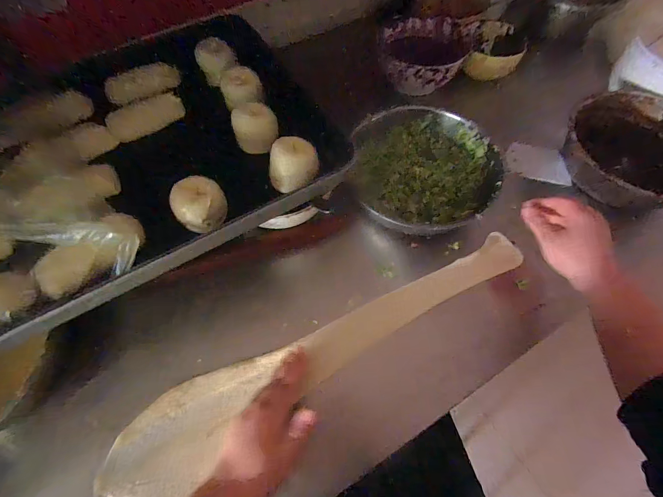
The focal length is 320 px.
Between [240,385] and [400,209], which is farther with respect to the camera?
[400,209]

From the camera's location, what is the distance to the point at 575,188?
1.724ft

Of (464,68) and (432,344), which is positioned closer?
(432,344)

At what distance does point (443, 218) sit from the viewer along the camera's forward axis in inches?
19.51

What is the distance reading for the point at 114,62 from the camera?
479mm

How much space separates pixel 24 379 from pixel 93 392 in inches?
4.57

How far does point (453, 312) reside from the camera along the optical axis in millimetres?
473

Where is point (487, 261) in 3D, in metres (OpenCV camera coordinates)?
(0.224, 0.018, 0.454)

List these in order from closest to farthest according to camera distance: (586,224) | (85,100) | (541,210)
1. (586,224)
2. (541,210)
3. (85,100)

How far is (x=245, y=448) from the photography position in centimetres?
31.4

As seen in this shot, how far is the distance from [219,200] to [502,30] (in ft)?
2.291

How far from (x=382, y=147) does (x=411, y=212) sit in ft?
0.399

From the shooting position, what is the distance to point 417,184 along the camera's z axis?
1.662 feet

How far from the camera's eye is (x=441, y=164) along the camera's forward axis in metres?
0.517

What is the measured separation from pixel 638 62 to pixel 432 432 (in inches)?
26.51

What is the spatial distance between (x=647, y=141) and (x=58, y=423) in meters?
0.978

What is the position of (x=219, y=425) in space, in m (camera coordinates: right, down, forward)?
(-0.133, 0.209, 0.374)

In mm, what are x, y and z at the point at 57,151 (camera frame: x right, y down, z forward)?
(-361, -128, 419)

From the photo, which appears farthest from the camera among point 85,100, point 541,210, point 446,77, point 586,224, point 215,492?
point 446,77

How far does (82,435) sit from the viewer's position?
42.2 centimetres

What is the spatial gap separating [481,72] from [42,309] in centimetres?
78.4

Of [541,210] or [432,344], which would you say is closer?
[541,210]

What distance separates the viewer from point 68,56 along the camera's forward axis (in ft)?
1.414
